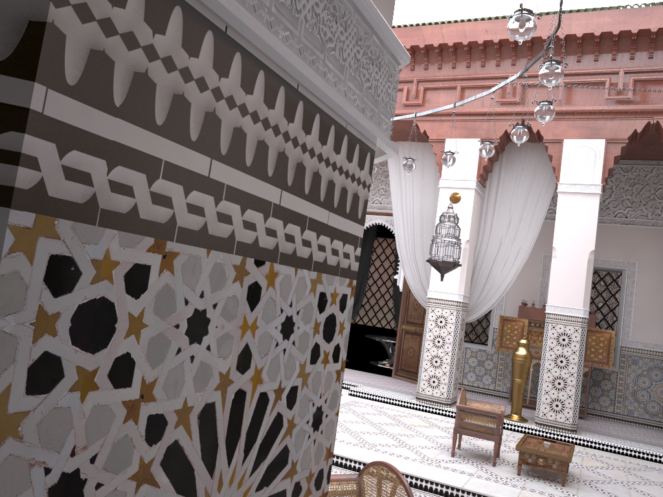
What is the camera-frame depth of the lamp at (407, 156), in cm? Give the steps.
Edges: (415, 115), (412, 172)
True span parallel to the image plane ≈ 33.3 cm
Span in the image = √((415 − 412)² + (172 − 115)²) = 57 px
Focal length ≈ 570 px
Distance from the camera = focal length × true span / span in the image = 570 × 33.3 / 57 = 333.0 cm
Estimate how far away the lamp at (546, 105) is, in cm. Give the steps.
Edges: (552, 39), (550, 121)
True span parallel to the image plane ≈ 32.0 cm
Span in the image = √((552 − 550)² + (121 − 39)²) = 82 px
Distance from the camera = focal length × true span / span in the image = 570 × 32.0 / 82 = 222.4 cm
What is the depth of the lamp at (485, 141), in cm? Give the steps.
Edges: (493, 93), (484, 158)
True span parallel to the image plane ≈ 32.9 cm
Span in the image = √((493 − 484)² + (158 − 93)²) = 66 px
Distance from the camera = focal length × true span / span in the image = 570 × 32.9 / 66 = 284.1 cm
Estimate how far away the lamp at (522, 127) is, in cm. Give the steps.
Edges: (523, 73), (527, 139)
True span parallel to the image plane ≈ 29.4 cm
Span in the image = √((527 − 523)² + (139 − 73)²) = 66 px
Distance from the camera = focal length × true span / span in the image = 570 × 29.4 / 66 = 253.9 cm
